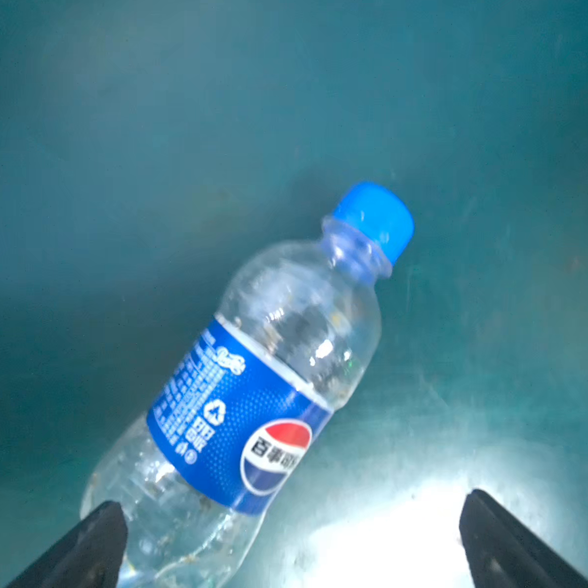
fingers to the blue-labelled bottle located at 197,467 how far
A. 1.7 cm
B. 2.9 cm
B

